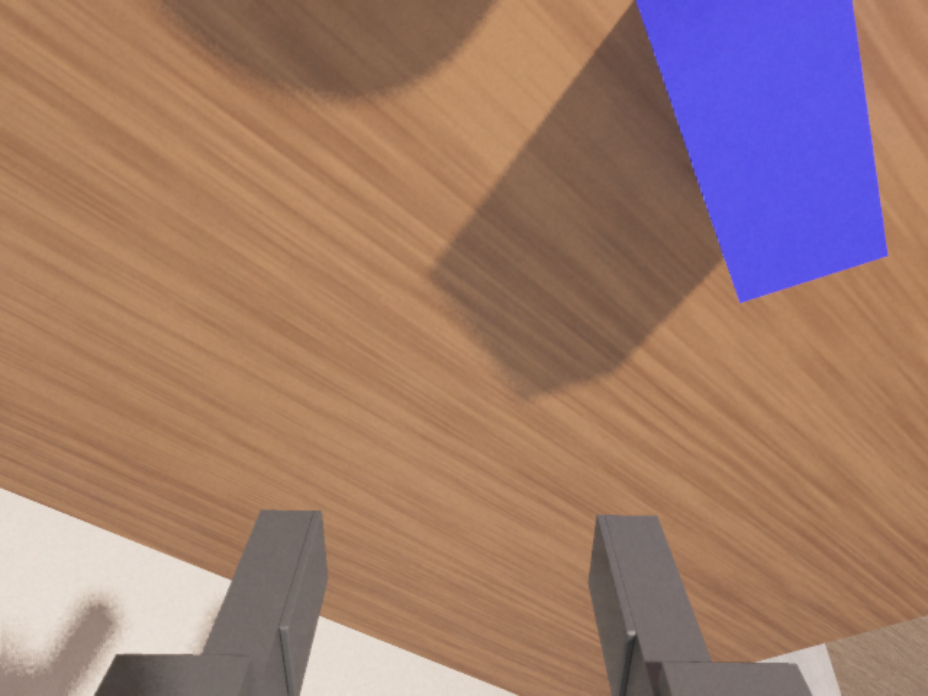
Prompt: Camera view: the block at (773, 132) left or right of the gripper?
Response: right

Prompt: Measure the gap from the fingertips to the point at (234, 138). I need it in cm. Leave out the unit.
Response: 18.6

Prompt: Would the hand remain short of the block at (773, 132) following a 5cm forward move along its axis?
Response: yes

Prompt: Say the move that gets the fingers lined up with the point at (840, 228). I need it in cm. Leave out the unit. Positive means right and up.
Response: [11.3, 4.9]

